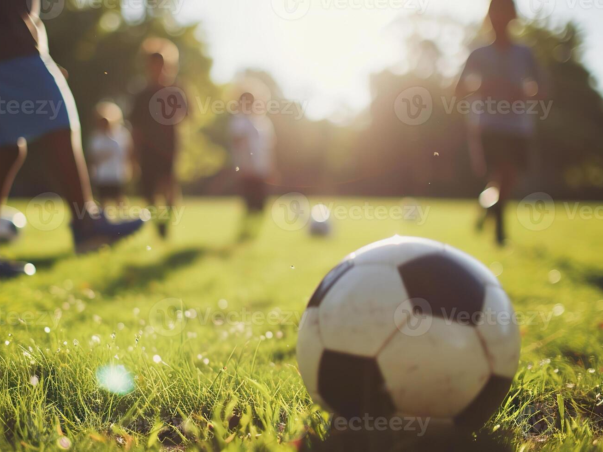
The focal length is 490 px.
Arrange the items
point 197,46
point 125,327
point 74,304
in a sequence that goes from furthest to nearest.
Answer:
point 197,46, point 74,304, point 125,327

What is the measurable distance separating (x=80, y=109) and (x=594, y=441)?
94.1 ft

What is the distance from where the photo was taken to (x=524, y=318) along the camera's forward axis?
3183mm

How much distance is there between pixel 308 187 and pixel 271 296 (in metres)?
37.6

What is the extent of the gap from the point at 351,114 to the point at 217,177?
508 inches

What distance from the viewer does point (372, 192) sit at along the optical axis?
38955mm

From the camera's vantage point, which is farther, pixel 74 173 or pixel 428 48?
pixel 428 48

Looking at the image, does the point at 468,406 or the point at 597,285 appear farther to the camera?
the point at 597,285

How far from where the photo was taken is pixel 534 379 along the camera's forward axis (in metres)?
2.00

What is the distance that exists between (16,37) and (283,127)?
40.6 meters

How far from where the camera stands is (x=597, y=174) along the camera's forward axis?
39099 mm

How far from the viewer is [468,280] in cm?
164

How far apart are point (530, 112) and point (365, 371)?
213 inches

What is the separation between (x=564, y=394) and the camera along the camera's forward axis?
199 centimetres

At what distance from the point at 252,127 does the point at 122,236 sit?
5.22 m

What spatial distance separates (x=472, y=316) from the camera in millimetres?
1536

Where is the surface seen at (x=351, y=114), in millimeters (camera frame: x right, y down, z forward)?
(4316, -9703, 42748)

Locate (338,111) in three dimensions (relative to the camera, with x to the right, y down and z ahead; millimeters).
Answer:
(3215, -10011, 42944)

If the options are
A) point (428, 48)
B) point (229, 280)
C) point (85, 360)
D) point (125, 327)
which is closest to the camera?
point (85, 360)

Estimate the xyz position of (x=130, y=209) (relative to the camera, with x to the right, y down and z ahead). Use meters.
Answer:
(-3.46, -0.33, 9.60)

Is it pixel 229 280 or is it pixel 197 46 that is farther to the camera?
pixel 197 46

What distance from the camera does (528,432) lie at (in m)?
1.73

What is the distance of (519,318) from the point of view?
10.4 ft
